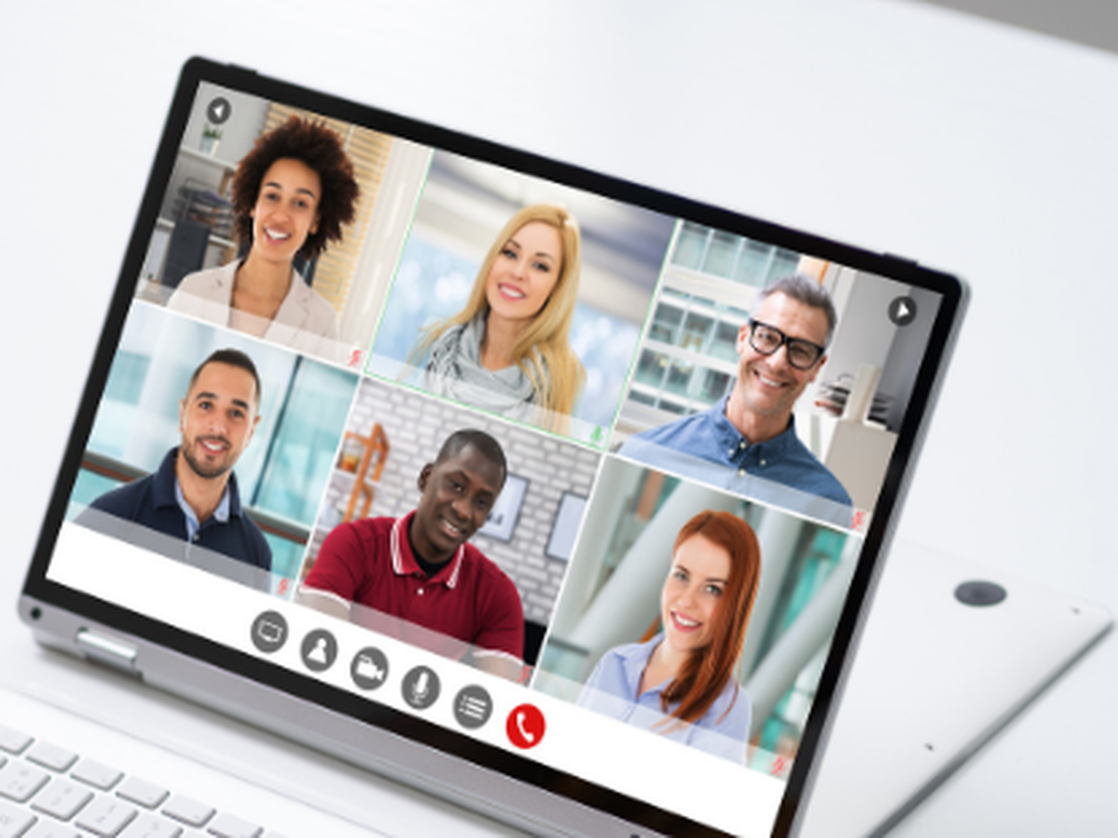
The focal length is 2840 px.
(1) Tell me how wide the laptop screen at (499, 454) is.
[A] 0.101m [B] 0.168m [C] 0.279m [D] 0.060m
Solution: [C]
(2) Give me the range from the camera to the laptop screen at (499, 454).
[A] 0.991m [B] 0.525m
Solution: [A]
